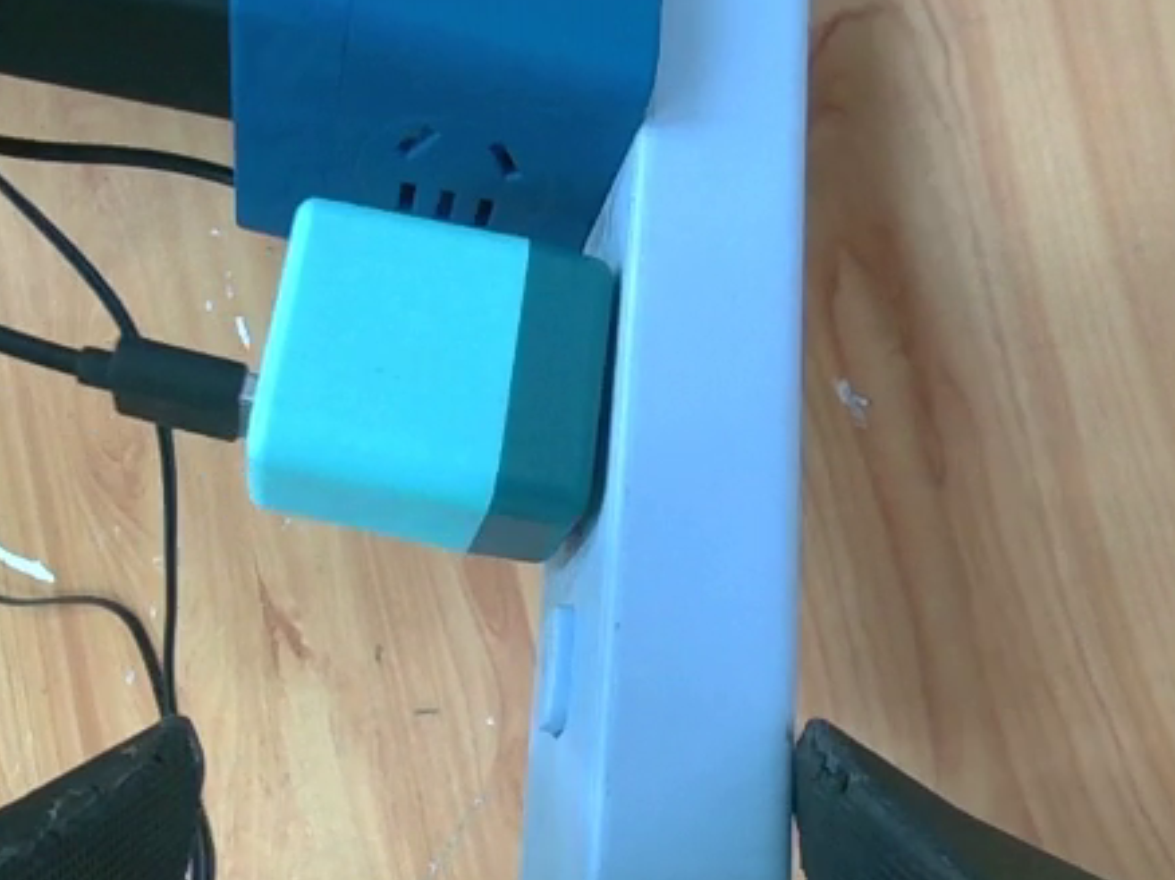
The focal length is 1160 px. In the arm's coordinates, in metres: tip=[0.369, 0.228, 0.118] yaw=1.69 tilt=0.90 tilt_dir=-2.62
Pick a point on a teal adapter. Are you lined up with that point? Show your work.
Teal adapter: pixel (427, 406)
Spot straight below the gripper: (562, 721)
Gap right in the picture ≈ -0.018 m
Gap up in the picture ≈ 0.045 m
Picture right, in the arm's axes = (cos(yaw), sin(yaw)) = (cos(1.69), sin(1.69)) = (-0.119, 0.993)
Picture up, in the arm's axes = (-sin(yaw), cos(yaw)) = (-0.993, -0.119)
Move = gap right × picture right + gap up × picture up = -0.018 × (-0.119, 0.993) + 0.045 × (-0.993, -0.119) = (-0.043, -0.023) m
New position = tip + move = (0.369, 0.228) + (-0.043, -0.023) = (0.326, 0.205) m
Length of the move = √((-0.043)² + (-0.023)²) = 0.049 m
Lined up (within 0.02 m)? 0.049 ≥ 0.02, so no
